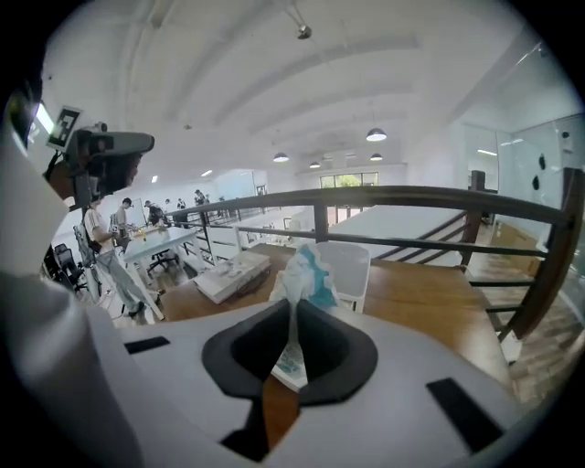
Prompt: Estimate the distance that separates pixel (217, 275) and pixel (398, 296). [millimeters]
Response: 620 mm

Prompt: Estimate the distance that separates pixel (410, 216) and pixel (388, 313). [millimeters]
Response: 1877 mm

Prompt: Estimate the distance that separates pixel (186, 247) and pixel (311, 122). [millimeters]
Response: 5510 mm

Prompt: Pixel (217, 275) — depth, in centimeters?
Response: 48 cm

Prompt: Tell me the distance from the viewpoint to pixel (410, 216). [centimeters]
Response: 153 cm

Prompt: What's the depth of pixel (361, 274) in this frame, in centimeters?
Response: 33 cm

